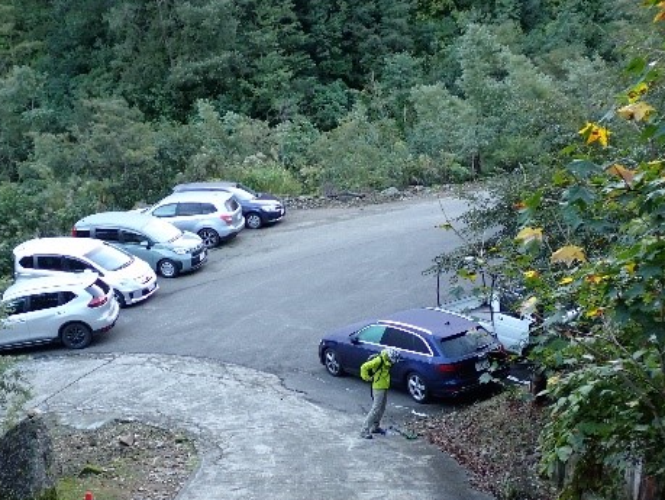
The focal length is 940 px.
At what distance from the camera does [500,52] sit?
37.5 meters

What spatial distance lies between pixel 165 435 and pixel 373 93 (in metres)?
31.6

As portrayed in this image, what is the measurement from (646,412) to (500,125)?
20.3 m

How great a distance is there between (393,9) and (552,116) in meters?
30.0

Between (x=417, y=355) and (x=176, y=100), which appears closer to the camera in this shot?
(x=417, y=355)

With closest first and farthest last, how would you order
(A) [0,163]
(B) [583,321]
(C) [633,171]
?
(C) [633,171] < (B) [583,321] < (A) [0,163]

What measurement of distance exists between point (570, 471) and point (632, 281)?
5759mm

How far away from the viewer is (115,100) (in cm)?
3344

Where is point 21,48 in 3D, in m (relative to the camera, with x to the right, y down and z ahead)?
(-14.23, -9.19, 42.75)

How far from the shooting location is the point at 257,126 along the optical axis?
116 ft

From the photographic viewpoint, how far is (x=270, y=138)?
35.7 m

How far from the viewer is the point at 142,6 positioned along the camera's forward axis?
40.9 metres

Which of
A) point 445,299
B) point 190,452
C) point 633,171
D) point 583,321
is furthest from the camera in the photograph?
point 445,299

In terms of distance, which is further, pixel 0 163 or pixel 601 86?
pixel 0 163

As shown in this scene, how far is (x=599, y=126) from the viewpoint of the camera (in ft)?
19.4

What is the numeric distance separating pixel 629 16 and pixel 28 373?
106 ft

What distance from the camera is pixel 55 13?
4562cm

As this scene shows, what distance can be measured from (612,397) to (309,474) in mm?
7033

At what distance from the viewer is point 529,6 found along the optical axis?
156ft

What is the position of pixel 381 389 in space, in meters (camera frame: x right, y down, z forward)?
(0.75, 2.12, 14.23)

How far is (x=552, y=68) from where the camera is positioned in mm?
39352

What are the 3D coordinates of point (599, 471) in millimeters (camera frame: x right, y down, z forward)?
(2970, 2473, 10478)
